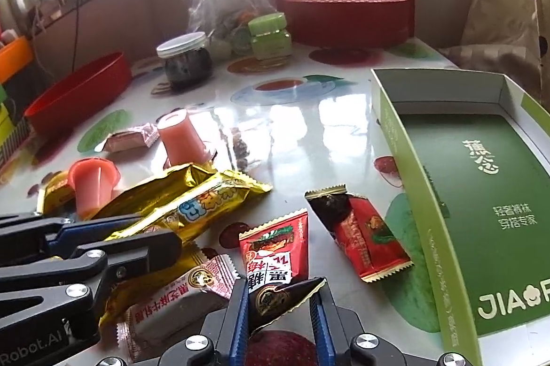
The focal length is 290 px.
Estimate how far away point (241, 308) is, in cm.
9.7
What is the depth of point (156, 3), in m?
0.456
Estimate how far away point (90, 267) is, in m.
0.083
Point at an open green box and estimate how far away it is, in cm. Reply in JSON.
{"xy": [509, 193], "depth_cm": 14.9}
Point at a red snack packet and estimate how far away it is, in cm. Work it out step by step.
Location: (276, 249)
Endpoints: (247, 274), (308, 267)
Size in the image = √((308 − 247)² + (274 − 267)²) = 61 px
Actual size ≈ 2.5 cm
Distance = focal length × actual size ÷ size in the image = 290 × 2.5 ÷ 61 = 11.9 cm
